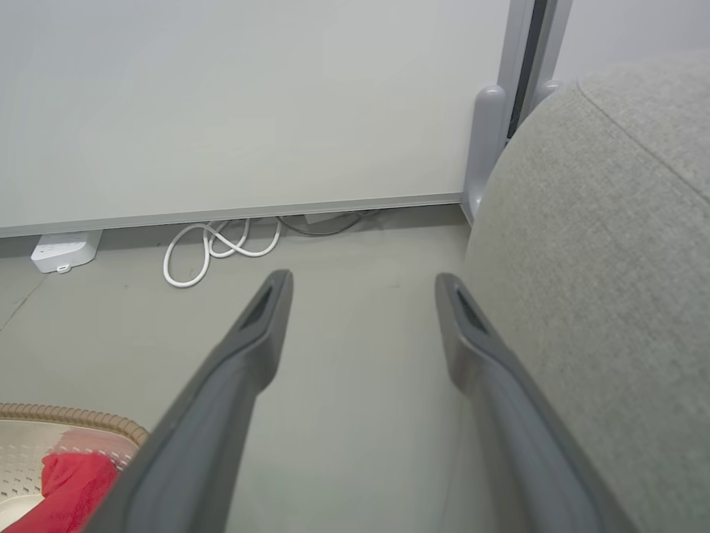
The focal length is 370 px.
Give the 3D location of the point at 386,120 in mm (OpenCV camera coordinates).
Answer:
(42, -199, 488)

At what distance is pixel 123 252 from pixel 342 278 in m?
0.41

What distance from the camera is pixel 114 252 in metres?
0.65

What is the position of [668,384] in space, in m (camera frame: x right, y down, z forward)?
(0.097, 0.037, 0.106)

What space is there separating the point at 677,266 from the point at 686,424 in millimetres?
50

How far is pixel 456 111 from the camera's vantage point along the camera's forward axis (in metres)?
0.48

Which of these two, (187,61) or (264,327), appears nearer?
(264,327)

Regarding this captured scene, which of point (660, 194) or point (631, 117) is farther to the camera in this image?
point (631, 117)

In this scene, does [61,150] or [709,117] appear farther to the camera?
[61,150]

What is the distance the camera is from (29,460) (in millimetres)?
314

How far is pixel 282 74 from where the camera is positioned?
1.459 ft

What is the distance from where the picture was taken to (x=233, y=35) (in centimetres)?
41.5

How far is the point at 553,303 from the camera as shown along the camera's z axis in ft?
0.55

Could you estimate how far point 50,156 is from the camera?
51.1 cm

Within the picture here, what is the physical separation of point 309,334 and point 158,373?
19.6 cm

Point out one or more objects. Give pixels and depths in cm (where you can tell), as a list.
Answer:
- white box (63, 252): 61.7 cm
- seat (650, 282): 12.1 cm
- coiled white cable (214, 249)

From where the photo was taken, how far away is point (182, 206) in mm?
577

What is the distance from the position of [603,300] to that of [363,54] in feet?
1.34
